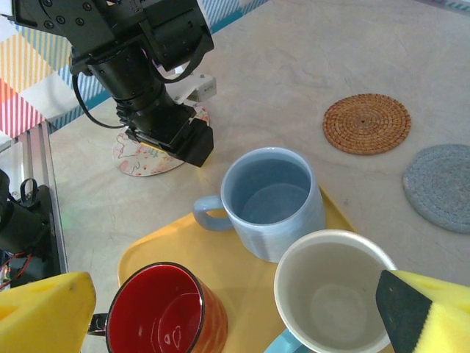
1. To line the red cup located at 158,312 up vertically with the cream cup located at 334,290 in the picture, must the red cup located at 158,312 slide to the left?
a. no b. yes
a
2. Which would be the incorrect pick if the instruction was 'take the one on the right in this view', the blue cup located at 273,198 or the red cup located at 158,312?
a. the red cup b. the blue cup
a
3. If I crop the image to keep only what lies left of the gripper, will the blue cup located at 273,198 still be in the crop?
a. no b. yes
a
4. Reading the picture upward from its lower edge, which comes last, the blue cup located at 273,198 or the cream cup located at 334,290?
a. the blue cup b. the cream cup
a
